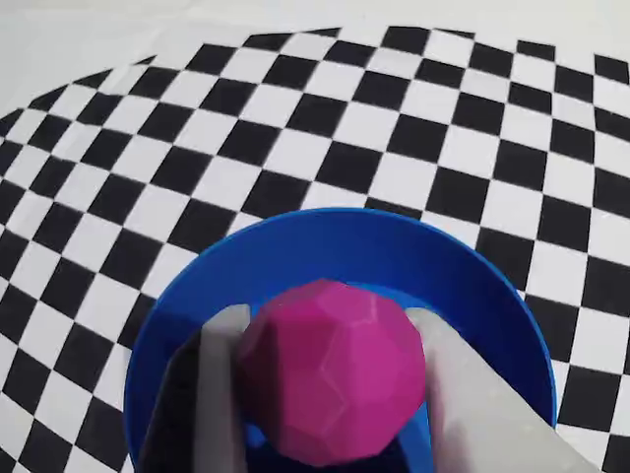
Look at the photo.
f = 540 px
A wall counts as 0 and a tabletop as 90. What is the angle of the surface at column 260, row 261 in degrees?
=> 0 degrees
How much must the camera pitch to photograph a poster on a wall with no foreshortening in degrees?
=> 59 degrees
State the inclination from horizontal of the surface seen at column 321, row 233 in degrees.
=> 90 degrees
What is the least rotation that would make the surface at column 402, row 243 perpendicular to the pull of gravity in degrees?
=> 89 degrees
